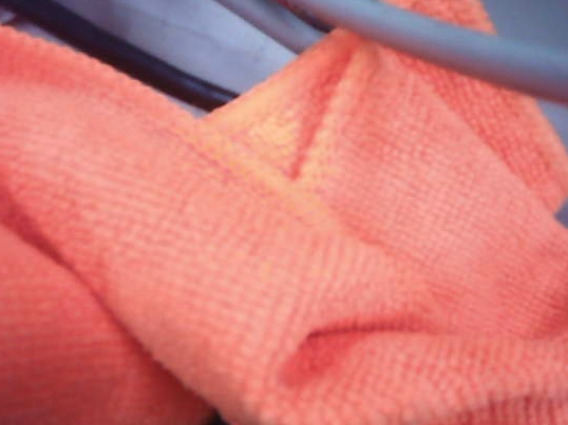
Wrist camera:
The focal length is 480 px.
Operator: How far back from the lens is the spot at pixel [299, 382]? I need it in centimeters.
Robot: 7.4cm
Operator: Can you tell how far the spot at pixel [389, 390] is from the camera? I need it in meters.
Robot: 0.075m
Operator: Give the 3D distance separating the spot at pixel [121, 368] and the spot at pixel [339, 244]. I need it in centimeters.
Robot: 4.2cm
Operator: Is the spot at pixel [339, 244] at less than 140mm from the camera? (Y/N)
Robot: Y
